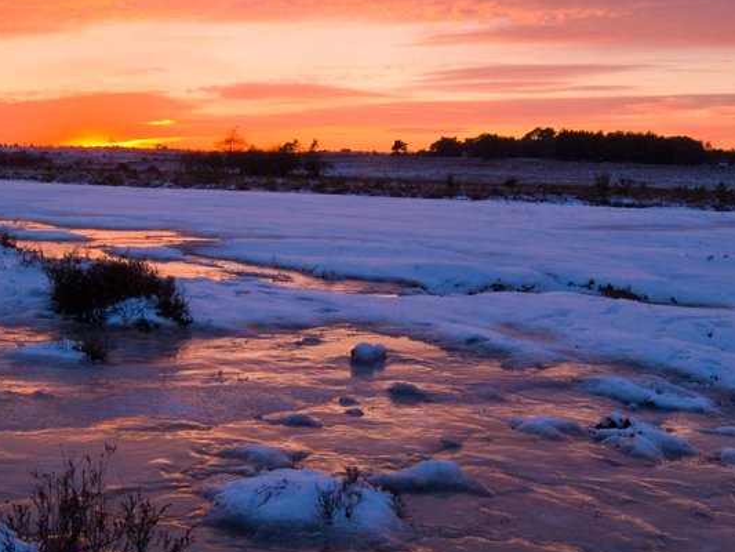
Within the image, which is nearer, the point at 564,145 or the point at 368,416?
the point at 368,416

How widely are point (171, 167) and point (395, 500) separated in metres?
60.4

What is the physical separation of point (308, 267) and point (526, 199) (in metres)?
19.2

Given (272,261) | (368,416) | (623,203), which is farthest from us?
(623,203)

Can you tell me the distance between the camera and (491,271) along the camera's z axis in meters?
14.5

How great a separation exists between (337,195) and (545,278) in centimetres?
2053

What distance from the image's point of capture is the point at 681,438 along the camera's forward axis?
22.5 feet

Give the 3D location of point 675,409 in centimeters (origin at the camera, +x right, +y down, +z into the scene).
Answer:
(266, 115, 774)

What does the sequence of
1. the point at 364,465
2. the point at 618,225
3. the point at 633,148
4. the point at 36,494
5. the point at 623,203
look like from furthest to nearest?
1. the point at 633,148
2. the point at 623,203
3. the point at 618,225
4. the point at 364,465
5. the point at 36,494

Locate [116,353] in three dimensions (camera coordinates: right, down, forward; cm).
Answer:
(-250, 78, 865)

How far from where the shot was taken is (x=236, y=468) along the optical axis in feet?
18.0

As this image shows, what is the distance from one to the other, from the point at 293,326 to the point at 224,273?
396 centimetres

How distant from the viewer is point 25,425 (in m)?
6.07

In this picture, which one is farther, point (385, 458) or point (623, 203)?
point (623, 203)

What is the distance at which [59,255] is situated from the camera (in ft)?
47.3

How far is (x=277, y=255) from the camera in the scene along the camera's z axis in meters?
16.0

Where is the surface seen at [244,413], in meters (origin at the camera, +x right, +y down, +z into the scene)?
(-0.95, 1.06, 6.73)

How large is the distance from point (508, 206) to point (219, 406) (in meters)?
22.1

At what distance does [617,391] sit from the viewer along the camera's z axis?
26.3 ft

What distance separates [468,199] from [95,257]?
65.1 ft

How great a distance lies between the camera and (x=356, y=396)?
7.35 m

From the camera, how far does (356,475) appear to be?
510cm

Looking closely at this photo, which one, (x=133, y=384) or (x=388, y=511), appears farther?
(x=133, y=384)
